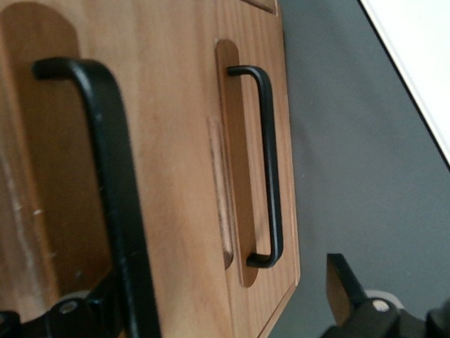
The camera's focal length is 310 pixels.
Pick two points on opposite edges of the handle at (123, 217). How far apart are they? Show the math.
Real span ≈ 9.9 cm
Edges: (67, 58), (155, 304)
Span in the image = √((155 − 67)² + (304 − 58)²) = 261 px
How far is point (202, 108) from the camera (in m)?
0.219
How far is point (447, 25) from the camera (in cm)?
28.0
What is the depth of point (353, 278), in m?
0.115
